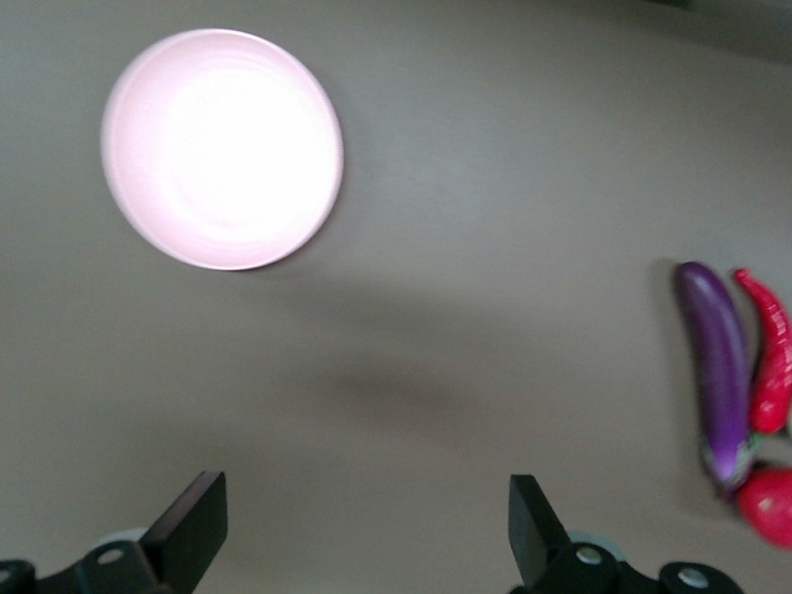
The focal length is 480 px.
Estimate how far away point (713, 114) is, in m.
0.428
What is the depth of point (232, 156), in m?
0.424
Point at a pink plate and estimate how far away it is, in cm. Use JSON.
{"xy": [224, 151], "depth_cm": 42.4}
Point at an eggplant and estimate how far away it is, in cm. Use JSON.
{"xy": [710, 316], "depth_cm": 43.0}
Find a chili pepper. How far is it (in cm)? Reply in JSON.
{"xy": [771, 395], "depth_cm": 44.7}
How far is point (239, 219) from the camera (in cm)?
43.2
